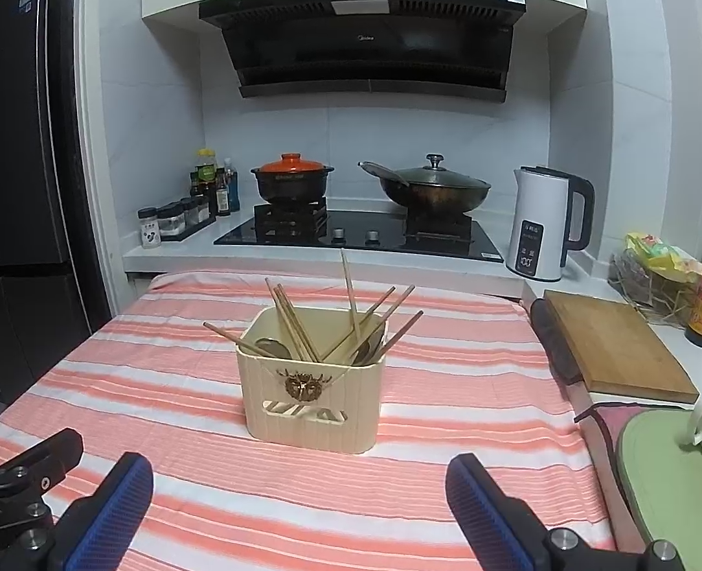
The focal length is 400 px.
Prompt: Tell me the distance between the camera and the hood seen at [362, 44]. (in inches)
Response: 42.3

Prompt: How far off is pixel [414, 116] from whoever took this picture? (in inches)
Response: 51.0

Prompt: Now find how far the hood seen at [362, 44] is from pixel [156, 284]. (in inches)
Response: 36.6

Prompt: Quick sanity check: pixel [352, 487] more than 35in out from the camera?
Response: No

Prompt: What's the length of the vector from pixel [414, 116] to pixel [92, 444]? (in inches)
Response: 51.9

Prompt: Looking at this photo, what's the depth of pixel [243, 135]? (in inches)
Response: 54.8

